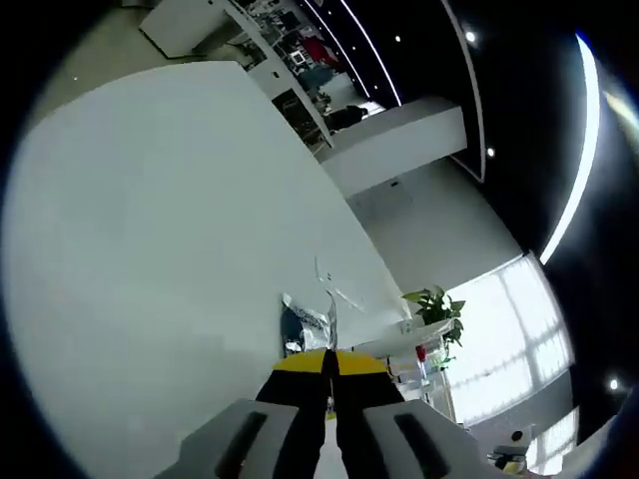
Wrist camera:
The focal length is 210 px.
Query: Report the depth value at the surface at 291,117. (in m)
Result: 2.539 m.
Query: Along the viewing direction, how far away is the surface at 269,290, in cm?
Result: 23.5 cm.
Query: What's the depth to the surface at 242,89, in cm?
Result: 39.1 cm.
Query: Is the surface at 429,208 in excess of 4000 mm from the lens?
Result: No.
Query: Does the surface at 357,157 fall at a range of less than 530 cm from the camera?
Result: Yes.
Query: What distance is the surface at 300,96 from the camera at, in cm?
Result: 170.4 cm.
